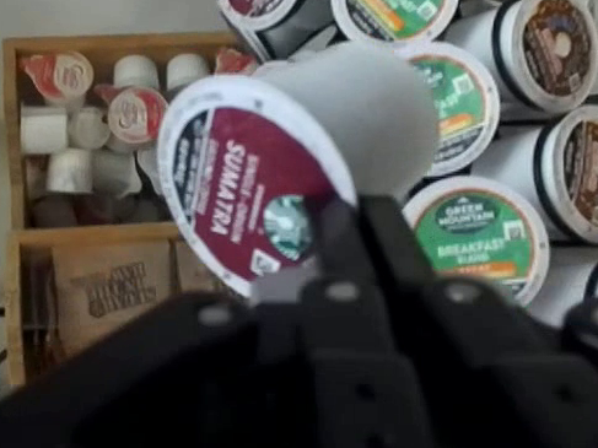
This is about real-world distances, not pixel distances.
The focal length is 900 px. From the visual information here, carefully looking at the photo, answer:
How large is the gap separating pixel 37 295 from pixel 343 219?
0.335 meters

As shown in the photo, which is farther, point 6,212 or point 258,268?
point 6,212

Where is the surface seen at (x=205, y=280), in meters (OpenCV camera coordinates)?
(-0.050, 0.030, 0.480)

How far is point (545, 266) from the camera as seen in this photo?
1.009 feet

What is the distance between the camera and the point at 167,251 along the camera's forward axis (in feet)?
1.571

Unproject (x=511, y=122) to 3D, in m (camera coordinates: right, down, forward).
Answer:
(0.082, -0.041, 0.367)

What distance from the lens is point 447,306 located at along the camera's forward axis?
0.129m

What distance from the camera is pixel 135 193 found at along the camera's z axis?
570 millimetres

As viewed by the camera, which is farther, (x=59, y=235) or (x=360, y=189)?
(x=59, y=235)

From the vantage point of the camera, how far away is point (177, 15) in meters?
0.527

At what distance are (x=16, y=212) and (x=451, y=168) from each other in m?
0.271

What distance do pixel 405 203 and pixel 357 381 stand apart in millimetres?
219

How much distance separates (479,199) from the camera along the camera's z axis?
1.025 ft

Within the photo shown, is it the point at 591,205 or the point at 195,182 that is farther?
the point at 591,205

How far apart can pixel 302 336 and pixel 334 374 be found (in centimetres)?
1.6

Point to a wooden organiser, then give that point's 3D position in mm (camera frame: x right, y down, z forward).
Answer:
(15, 182), at (-167, -24, 513)

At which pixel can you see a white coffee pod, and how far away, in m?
(252,182), 0.178 m

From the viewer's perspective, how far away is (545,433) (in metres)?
0.097

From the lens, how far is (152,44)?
537 millimetres
